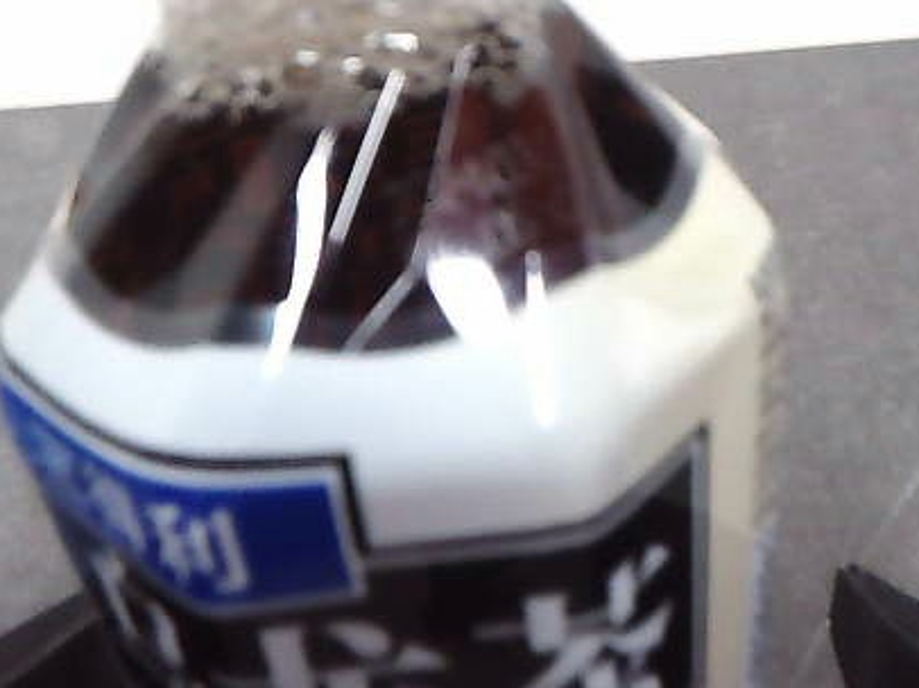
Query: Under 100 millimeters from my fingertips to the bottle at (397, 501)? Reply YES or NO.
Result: YES
